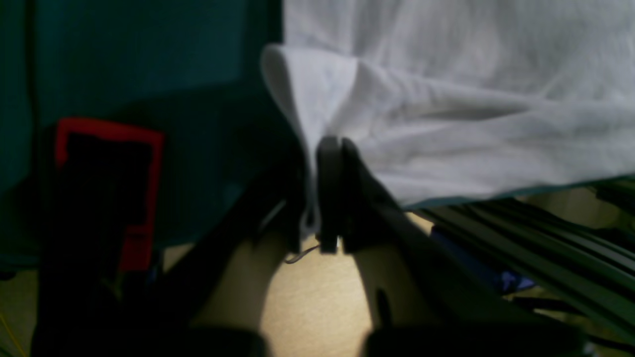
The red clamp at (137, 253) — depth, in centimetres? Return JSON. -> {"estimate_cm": 10}
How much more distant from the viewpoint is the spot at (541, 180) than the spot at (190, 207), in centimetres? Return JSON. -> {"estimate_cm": 7}
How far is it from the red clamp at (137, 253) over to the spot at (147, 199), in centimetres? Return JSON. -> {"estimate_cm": 2}
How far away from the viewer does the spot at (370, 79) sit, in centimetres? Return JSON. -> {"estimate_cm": 12}
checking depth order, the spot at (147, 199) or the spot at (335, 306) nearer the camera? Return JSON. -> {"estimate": "spot at (147, 199)"}
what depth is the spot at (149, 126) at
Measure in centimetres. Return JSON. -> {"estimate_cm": 10}
